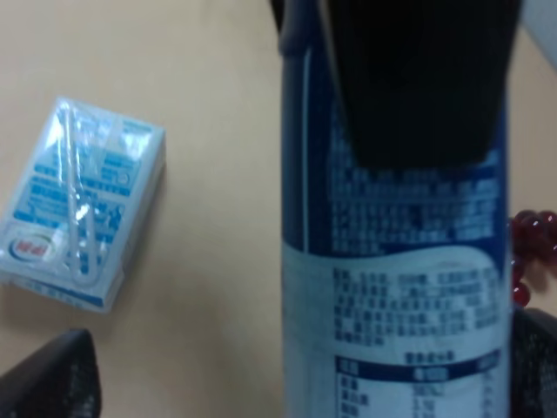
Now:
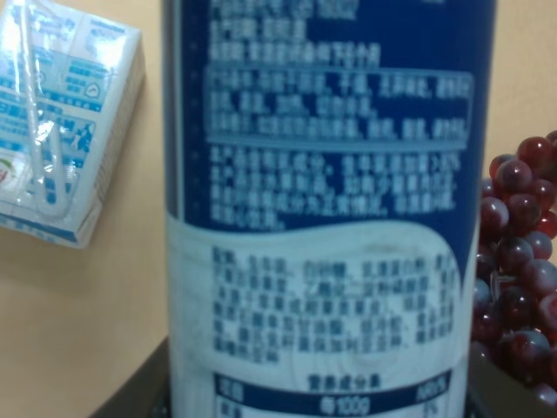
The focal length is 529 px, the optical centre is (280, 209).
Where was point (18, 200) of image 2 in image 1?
[56, 271]
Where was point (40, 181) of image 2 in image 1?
[76, 254]
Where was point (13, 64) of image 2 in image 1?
[57, 157]
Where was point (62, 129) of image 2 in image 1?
[96, 210]
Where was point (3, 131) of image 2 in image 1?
[46, 212]
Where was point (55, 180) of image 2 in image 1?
[88, 254]
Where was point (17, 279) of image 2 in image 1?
[47, 342]
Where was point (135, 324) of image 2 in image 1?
[149, 383]
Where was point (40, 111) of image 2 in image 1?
[78, 196]
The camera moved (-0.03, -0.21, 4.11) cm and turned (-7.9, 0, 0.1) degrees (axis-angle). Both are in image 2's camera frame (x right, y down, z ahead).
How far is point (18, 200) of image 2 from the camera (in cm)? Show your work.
Match in image 1: (56, 271)
Lens distortion: small
With the camera's turn undone = (56, 271) rotated by (7.9, 0, -0.1) degrees = (58, 198)
Parallax in x = 58 - 18 = 40 px
Pixels from centre = 58 - 280 = -222 px
Depth = (focal length * move right - pixels from centre * move ahead) / parallax = (529 * (-0.03) - (-222) * 4.11) / 40 = (-15.87 - (-912.42)) / 40 = 896.55 / 40 = 22.4 cm
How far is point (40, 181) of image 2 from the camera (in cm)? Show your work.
Match in image 1: (76, 254)
Lens distortion: small
With the camera's turn undone = (76, 254) rotated by (7.9, 0, -0.1) degrees = (76, 181)
Parallax in x = 76 - 40 = 36 px
Pixels from centre = 76 - 280 = -204 px
Depth = (focal length * move right - pixels from centre * move ahead) / parallax = (529 * (-0.03) - (-204) * 4.11) / 36 = (-15.87 - (-838.44)) / 36 = 822.57 / 36 = 22.8 cm
